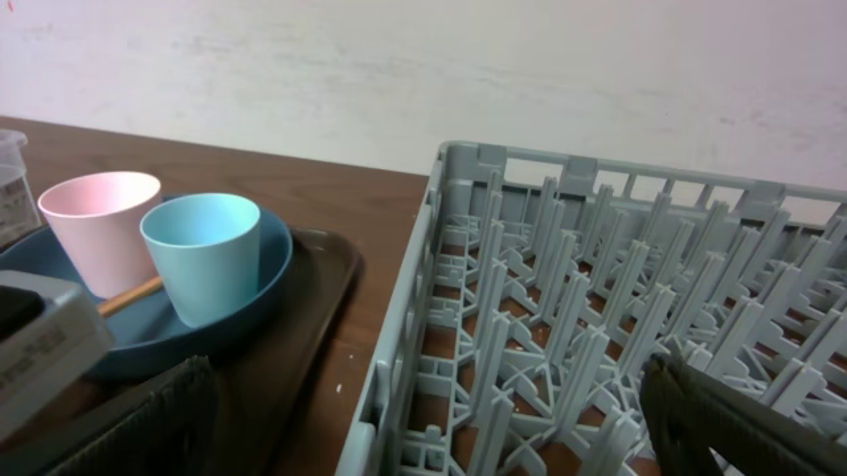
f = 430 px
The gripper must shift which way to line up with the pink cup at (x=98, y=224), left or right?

Left.

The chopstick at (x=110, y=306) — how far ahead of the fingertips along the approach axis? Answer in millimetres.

About 157 mm.

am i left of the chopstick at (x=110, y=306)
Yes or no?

No.

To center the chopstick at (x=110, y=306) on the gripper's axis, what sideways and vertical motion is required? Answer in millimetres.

Left: 200 mm; down: 84 mm.

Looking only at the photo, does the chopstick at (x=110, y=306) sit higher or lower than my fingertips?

Higher.

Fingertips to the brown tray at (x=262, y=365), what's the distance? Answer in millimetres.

About 243 mm.

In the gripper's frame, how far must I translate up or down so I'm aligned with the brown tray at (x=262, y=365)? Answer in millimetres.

Down: 139 mm.

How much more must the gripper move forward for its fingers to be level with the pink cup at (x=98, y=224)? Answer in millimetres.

About 194 mm.

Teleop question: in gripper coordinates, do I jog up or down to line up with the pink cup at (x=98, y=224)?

Down.

